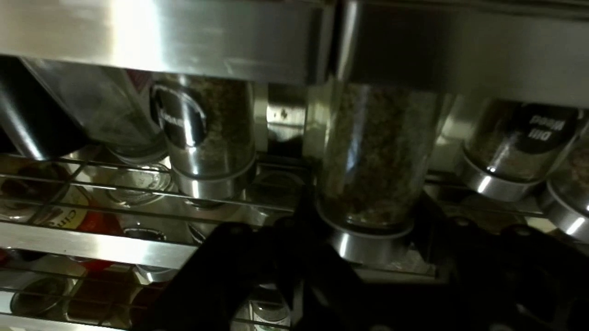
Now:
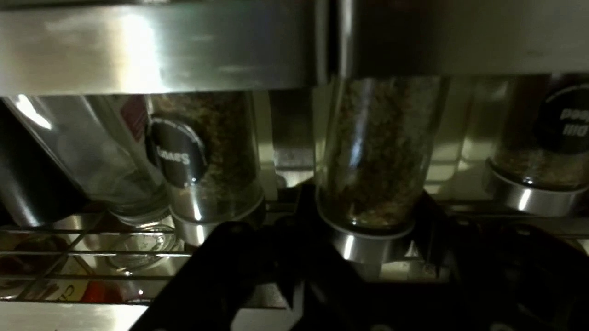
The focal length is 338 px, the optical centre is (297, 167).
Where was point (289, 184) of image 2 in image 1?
[279, 138]
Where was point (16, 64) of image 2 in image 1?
[29, 28]
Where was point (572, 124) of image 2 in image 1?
[538, 129]
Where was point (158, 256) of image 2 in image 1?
[154, 194]
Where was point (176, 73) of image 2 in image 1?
[184, 57]
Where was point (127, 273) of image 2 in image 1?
[126, 206]
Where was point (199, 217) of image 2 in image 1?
[195, 173]
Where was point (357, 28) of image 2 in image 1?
[357, 39]
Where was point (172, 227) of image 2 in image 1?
[168, 167]
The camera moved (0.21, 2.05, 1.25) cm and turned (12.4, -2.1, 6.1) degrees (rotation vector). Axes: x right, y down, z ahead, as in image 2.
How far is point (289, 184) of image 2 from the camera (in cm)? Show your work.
Match in image 1: (279, 138)
Lens distortion: small
Without the rotation = (279, 138) rotated by (-12.4, 2.1, -6.1) degrees = (292, 213)
Shift in y = 213 - 184 = 29 px
Pixels from centre = 213 - 167 = 46 px
Depth = (focal length * move down - pixels from centre * move ahead) / shift = (338 * 2.05 - 46 * 1.25) / 29 = (692.9 - 57.5) / 29 = 635.4 / 29 = 21.9 cm
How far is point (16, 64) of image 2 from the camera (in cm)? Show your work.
Match in image 1: (29, 28)
Lens distortion: small
Without the rotation = (29, 28) rotated by (-12.4, 2.1, -6.1) degrees = (53, 136)
Shift in y = 136 - 64 = 72 px
Pixels from centre = 136 - 167 = -31 px
Depth = (focal length * move down - pixels from centre * move ahead) / shift = (338 * 2.05 - (-31) * 1.25) / 72 = (692.9 - (-38.75)) / 72 = 731.65 / 72 = 10.2 cm
